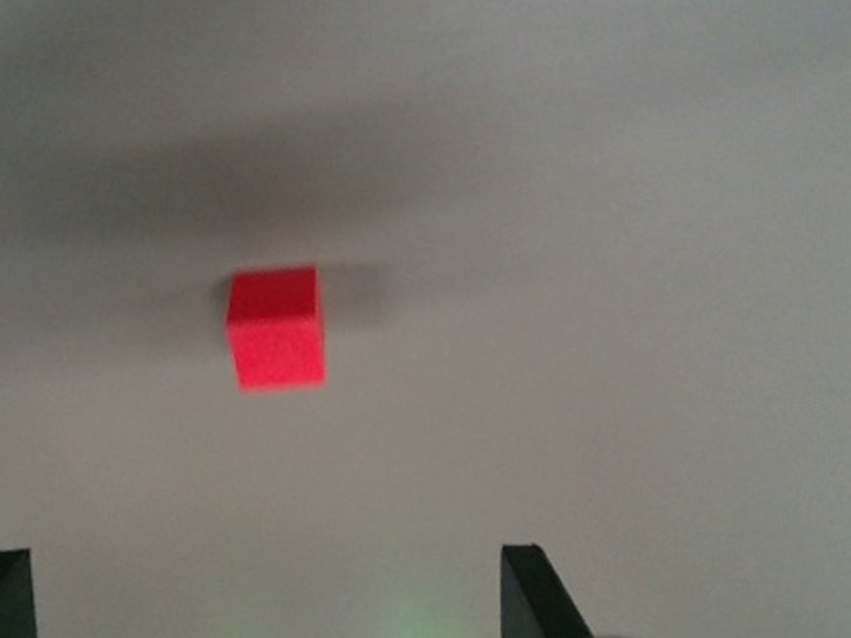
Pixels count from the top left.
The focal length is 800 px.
Compute the distance from the fingertips to the red cube.
(A) 5.7 inches (B) 2.7 inches
=> A
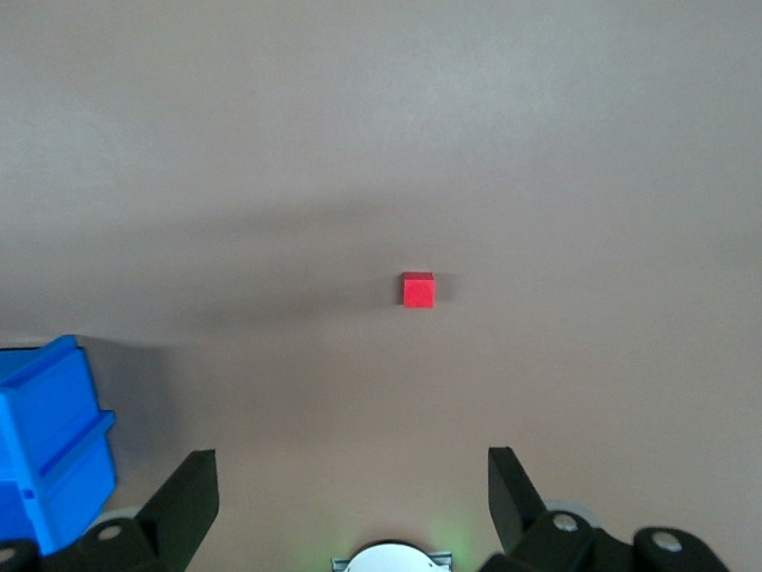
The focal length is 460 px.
Compute the distance from the fingertips to the red cube.
(A) 15.3 inches (B) 4.6 inches (C) 8.4 inches
=> A
